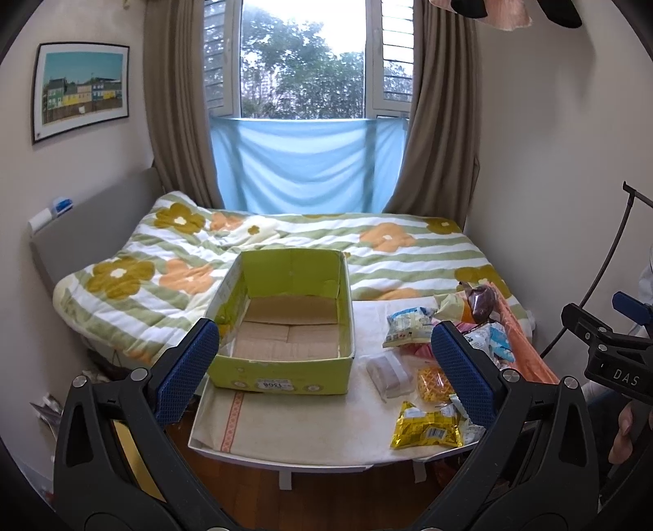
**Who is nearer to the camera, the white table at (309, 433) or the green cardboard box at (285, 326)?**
The white table

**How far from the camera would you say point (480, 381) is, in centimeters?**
About 6.8 cm

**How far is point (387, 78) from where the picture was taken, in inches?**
About 53.3 in

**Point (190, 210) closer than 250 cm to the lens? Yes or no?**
Yes

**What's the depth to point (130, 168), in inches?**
About 45.4 in

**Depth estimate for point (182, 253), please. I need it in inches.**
About 41.0 in

